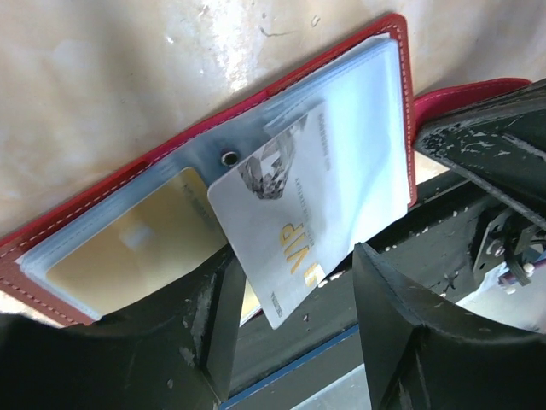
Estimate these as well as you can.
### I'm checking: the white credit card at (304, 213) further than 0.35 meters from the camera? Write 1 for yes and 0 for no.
0

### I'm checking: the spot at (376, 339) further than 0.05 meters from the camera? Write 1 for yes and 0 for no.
1

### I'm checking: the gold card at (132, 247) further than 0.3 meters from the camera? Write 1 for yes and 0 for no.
0

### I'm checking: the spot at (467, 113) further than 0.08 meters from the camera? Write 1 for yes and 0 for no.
1

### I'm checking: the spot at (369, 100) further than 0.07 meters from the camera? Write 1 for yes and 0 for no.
1

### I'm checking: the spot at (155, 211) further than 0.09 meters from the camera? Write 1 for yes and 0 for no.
1

